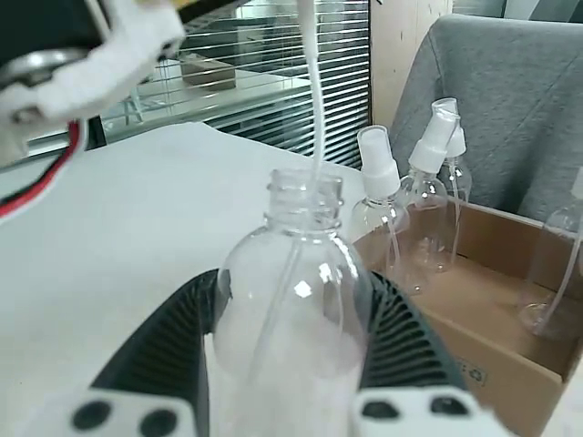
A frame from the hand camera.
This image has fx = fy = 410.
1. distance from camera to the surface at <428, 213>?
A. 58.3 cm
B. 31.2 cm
B. 31.2 cm
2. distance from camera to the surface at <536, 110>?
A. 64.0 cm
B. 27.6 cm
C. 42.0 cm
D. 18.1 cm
C. 42.0 cm
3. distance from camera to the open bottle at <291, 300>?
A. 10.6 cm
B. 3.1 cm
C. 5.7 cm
A. 10.6 cm
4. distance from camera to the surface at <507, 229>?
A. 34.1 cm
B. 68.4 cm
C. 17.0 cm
A. 34.1 cm
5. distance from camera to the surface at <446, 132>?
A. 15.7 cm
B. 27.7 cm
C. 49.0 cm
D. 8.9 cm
B. 27.7 cm
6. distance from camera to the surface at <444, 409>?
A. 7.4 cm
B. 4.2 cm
A. 7.4 cm
